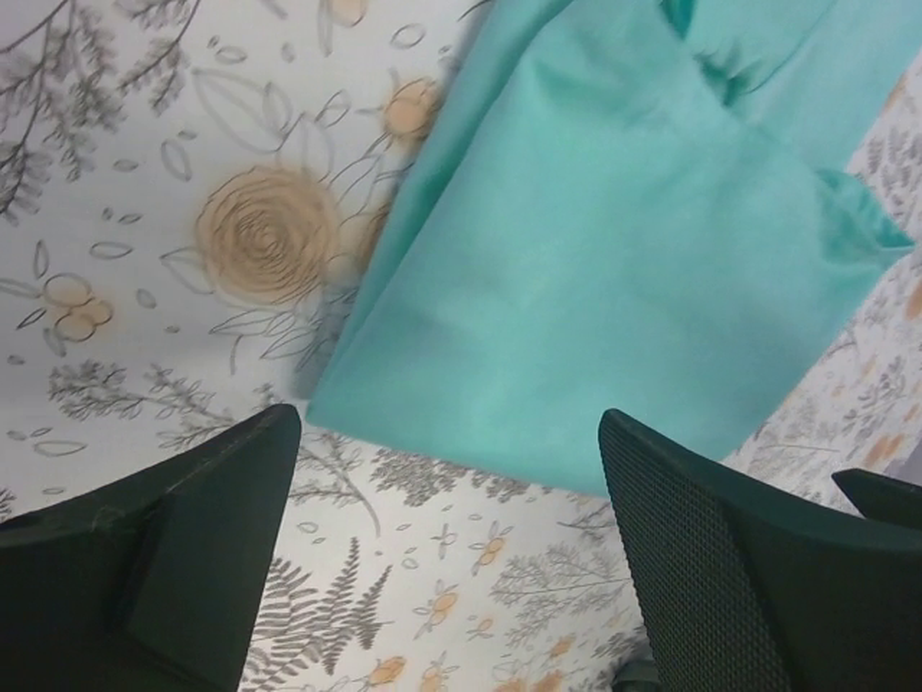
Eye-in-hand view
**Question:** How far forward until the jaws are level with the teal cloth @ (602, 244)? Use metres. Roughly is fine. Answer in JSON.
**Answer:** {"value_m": 0.08}

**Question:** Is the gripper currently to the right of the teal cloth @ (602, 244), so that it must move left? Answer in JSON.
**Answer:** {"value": false}

